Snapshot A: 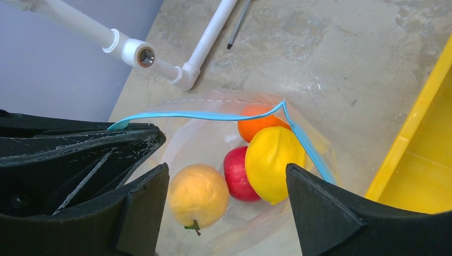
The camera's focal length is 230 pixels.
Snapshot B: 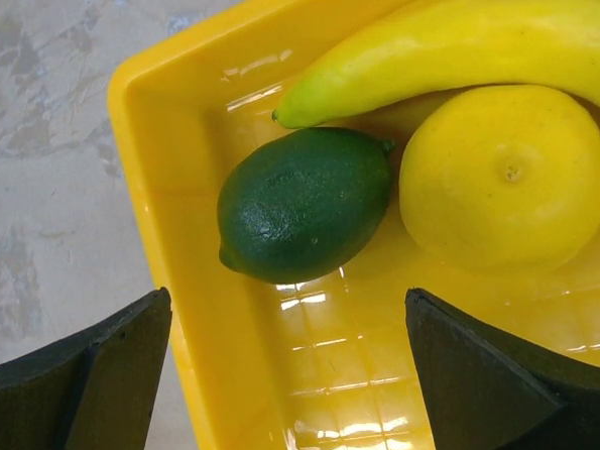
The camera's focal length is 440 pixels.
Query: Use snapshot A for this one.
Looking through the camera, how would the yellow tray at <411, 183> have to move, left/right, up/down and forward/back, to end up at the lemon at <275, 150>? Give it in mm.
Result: 167 mm left / 42 mm up / 31 mm back.
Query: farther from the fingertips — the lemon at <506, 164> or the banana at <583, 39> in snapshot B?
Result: The banana.
